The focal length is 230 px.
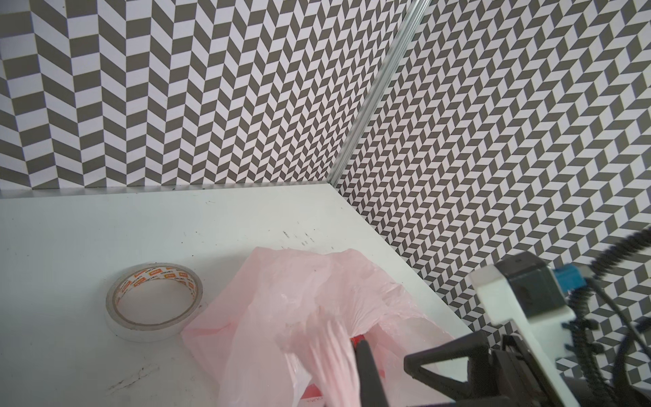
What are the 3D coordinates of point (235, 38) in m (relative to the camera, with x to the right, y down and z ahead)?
(-0.181, -0.277, 0.371)

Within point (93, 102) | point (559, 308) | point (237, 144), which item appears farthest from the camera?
point (237, 144)

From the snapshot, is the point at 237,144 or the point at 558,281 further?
the point at 237,144

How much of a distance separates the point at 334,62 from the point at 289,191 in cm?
31.4

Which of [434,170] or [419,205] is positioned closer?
[434,170]

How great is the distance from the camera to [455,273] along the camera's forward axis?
2.206ft

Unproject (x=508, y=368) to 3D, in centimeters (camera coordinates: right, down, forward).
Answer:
(12.3, 10.5, 17.3)

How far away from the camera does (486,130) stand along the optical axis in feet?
1.86

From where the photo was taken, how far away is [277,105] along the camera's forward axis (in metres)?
0.50

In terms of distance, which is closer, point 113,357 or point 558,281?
point 558,281

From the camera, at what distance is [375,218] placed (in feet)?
2.56

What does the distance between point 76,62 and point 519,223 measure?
2.725 ft

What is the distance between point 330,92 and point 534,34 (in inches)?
17.92

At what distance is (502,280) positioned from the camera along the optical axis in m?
0.15

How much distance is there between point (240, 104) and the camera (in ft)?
1.45

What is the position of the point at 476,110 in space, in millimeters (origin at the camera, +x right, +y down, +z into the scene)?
(324, -257, 568)

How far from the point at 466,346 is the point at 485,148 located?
52.2 centimetres

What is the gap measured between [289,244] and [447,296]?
50.3cm

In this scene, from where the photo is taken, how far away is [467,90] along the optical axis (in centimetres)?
57.1

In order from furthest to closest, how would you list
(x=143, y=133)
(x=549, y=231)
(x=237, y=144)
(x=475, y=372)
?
1. (x=549, y=231)
2. (x=237, y=144)
3. (x=143, y=133)
4. (x=475, y=372)

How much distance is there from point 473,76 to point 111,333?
0.79 meters

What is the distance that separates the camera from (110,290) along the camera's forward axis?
25.6cm

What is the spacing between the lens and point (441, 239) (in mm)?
677
